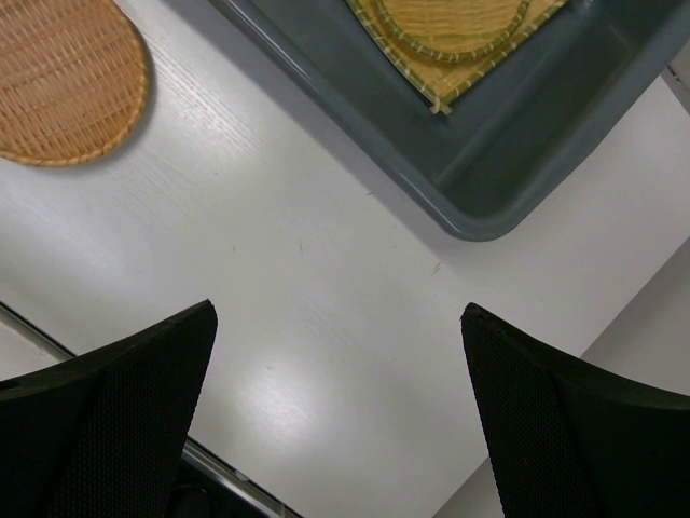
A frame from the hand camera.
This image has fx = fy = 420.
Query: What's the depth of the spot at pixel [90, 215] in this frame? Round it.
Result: Roughly 43 cm from the viewpoint.
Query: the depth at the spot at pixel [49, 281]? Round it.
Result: I'd say 43 cm.
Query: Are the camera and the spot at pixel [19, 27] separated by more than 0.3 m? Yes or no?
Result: Yes
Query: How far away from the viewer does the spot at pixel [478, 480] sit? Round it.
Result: Maybe 55 cm.
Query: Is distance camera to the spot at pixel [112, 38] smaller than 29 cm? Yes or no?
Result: No
